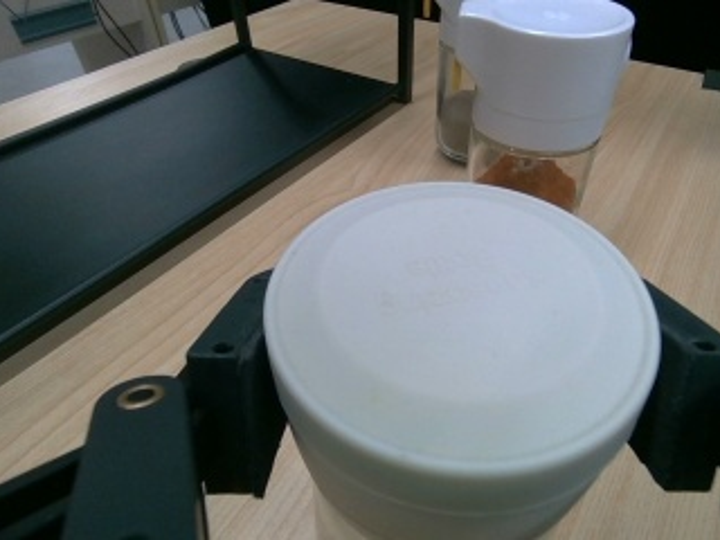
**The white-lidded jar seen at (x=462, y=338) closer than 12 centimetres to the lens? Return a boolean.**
True

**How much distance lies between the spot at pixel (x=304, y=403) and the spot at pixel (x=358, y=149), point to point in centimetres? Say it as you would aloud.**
Thirty-four centimetres.

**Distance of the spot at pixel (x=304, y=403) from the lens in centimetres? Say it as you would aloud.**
Six centimetres.

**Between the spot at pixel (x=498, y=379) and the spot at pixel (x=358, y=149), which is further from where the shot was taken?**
The spot at pixel (x=358, y=149).

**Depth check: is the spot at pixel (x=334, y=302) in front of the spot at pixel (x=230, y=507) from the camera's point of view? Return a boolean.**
True

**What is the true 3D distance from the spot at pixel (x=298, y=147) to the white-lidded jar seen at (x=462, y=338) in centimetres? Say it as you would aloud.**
Thirty-two centimetres.

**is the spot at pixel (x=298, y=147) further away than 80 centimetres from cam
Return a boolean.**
False

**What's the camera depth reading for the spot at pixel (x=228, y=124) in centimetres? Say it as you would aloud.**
Forty centimetres.

